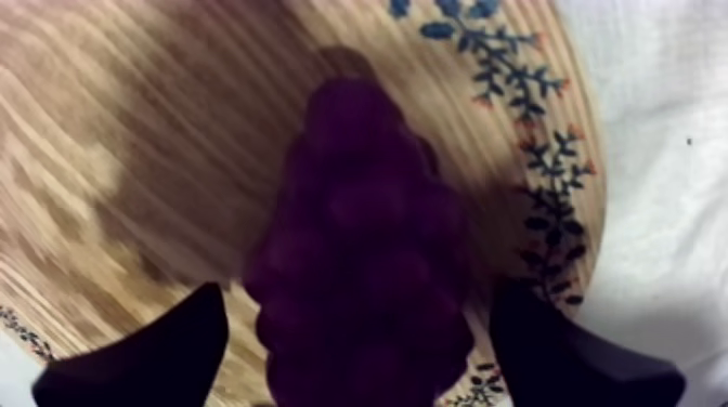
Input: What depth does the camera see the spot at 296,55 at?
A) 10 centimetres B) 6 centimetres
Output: A
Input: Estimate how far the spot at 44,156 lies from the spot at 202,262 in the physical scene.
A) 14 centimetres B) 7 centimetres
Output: B
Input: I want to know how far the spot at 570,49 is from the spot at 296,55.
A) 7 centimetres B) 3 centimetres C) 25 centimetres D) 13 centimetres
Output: A
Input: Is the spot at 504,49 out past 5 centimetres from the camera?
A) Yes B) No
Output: A
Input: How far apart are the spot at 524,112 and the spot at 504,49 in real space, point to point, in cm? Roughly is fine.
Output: 2 centimetres
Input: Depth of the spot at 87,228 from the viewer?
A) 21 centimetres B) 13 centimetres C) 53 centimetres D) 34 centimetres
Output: B
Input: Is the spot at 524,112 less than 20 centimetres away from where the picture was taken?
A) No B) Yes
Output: B
